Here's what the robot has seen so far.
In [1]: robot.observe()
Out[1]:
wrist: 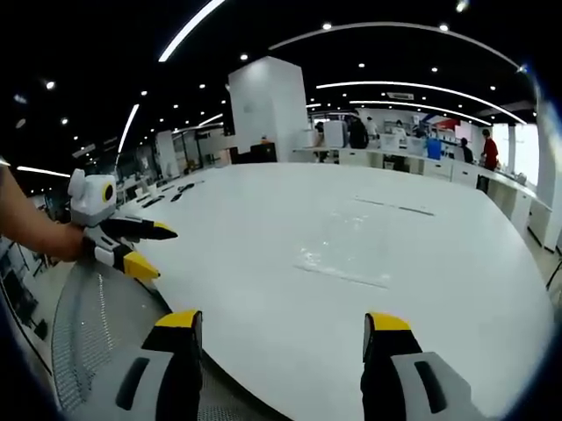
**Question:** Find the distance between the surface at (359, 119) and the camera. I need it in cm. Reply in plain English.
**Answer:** Approximately 214 cm.

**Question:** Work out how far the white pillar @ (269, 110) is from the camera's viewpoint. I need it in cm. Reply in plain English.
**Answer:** Looks like 261 cm.

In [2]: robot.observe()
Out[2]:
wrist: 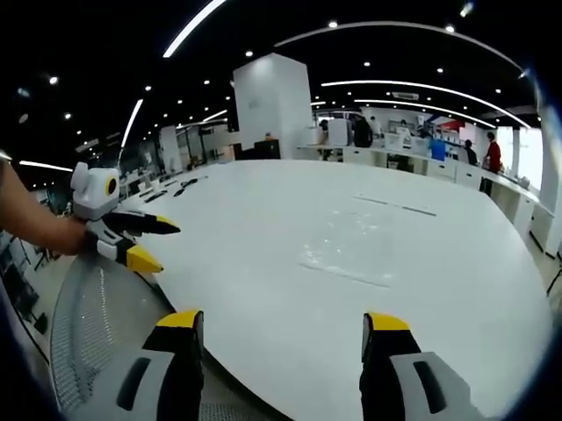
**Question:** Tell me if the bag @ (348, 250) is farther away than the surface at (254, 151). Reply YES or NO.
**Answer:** NO

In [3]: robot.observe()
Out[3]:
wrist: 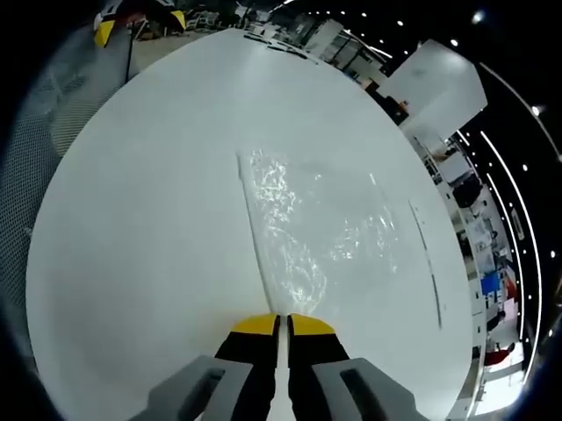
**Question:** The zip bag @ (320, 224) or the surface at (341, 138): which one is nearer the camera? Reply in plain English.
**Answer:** Should be the zip bag @ (320, 224).

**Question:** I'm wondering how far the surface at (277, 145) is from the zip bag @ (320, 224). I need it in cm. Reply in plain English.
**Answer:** Around 11 cm, point to point.

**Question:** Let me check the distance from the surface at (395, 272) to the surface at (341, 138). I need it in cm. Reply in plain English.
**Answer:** Around 25 cm, point to point.

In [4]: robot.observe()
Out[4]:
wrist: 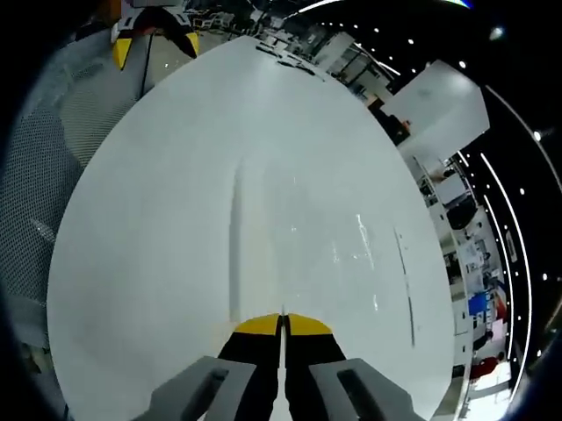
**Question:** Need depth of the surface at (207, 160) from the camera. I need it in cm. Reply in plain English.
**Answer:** Maybe 21 cm.

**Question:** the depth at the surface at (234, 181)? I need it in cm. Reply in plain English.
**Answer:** Roughly 22 cm from the viewpoint.

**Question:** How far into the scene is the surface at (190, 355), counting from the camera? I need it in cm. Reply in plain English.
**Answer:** Its depth is about 11 cm.

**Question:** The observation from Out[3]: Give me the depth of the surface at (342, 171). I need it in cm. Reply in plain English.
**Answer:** 25 cm.

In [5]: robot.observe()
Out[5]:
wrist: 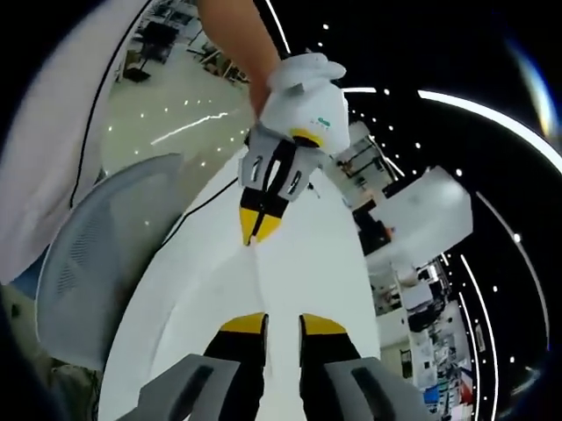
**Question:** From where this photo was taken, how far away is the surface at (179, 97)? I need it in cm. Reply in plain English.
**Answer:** Approximately 230 cm.

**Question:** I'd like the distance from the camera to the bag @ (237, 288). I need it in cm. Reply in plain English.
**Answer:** Around 44 cm.

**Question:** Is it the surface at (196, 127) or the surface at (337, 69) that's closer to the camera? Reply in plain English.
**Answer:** Should be the surface at (337, 69).

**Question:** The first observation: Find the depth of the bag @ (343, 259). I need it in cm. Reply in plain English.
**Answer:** 32 cm or so.

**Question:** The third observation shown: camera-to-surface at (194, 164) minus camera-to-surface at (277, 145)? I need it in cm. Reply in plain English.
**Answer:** Roughly -6 cm.

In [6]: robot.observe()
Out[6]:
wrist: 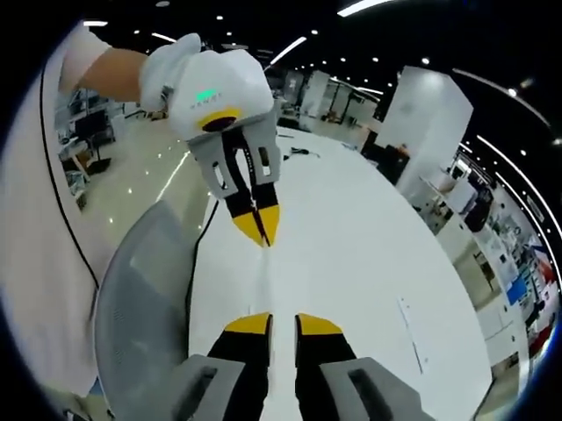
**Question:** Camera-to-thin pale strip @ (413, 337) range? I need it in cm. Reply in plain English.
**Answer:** Approximately 37 cm.

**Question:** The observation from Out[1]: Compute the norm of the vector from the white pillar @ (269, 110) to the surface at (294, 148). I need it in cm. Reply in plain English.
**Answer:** Best guess: 78 cm.

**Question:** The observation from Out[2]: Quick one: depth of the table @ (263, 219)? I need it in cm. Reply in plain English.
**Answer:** 49 cm.

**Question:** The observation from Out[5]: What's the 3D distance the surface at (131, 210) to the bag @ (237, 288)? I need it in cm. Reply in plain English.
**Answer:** I'd say 31 cm.

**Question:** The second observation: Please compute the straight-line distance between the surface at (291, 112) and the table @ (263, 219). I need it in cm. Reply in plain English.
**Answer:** It's about 292 cm.

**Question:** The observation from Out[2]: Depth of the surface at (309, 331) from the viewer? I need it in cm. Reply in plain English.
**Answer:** About 20 cm from the camera.

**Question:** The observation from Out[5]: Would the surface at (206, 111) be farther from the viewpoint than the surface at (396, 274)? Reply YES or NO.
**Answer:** YES

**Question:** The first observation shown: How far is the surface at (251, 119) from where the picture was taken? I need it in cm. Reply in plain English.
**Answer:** Depth: 288 cm.

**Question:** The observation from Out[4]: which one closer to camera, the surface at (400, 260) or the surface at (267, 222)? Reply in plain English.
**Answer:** That would be the surface at (267, 222).

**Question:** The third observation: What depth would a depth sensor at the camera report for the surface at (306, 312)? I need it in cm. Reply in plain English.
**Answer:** Roughly 13 cm.

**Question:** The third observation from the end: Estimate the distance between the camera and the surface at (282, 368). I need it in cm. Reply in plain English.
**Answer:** Around 14 cm.

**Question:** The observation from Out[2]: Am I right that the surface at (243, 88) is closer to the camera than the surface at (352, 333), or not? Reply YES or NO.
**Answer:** NO

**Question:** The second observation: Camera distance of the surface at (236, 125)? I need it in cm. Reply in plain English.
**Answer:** It's 330 cm away.

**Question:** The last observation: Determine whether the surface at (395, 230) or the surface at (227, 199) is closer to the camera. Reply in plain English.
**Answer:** Should be the surface at (227, 199).

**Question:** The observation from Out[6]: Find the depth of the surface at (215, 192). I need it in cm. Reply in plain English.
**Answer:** 17 cm.

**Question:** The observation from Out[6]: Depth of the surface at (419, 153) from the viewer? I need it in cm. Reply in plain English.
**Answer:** Depth: 195 cm.

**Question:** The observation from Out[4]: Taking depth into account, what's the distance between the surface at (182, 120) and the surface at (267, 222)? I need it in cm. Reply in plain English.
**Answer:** Approximately 20 cm.

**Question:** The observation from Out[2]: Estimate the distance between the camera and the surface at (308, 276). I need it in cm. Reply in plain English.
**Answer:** Depth: 29 cm.

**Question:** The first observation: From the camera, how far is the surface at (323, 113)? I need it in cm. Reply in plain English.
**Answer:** I'd estimate 541 cm.

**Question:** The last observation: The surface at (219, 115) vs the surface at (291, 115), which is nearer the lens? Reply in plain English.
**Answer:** That would be the surface at (219, 115).

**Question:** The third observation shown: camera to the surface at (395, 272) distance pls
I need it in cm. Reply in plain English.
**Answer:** I'd estimate 21 cm.

